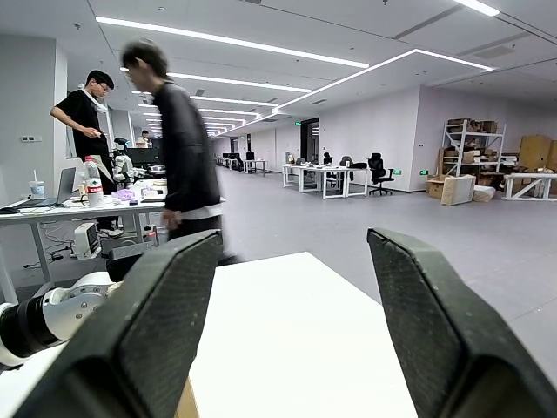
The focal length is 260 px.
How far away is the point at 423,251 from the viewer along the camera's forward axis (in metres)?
0.072

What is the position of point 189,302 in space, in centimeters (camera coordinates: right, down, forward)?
(-2.9, 2.4, 7.7)

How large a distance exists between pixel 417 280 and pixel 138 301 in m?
0.065

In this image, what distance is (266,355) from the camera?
0.466 meters

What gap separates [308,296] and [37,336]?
494mm

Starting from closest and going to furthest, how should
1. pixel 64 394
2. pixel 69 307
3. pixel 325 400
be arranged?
pixel 64 394 < pixel 69 307 < pixel 325 400

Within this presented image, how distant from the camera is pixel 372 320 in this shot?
56.3 cm

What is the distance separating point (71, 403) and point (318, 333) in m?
0.521

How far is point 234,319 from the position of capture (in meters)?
0.569

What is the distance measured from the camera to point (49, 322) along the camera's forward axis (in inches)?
10.47

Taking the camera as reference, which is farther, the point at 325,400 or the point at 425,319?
the point at 325,400

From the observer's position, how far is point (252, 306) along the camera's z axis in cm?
61.6

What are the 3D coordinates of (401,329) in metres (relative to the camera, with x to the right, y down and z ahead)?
(0.032, 0.031, 0.077)

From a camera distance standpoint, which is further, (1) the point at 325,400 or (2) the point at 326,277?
(2) the point at 326,277

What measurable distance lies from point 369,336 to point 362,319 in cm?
5.4

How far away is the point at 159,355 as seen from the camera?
63mm

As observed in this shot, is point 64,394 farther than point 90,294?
No

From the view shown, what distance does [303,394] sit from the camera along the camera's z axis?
0.393m

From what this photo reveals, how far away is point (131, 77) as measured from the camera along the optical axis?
1246 mm

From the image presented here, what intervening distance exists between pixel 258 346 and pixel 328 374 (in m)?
0.137

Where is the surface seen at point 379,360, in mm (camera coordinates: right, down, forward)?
(151, 238, 452)

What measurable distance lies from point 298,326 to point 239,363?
141mm

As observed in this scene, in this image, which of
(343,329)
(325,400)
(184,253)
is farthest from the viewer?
(343,329)
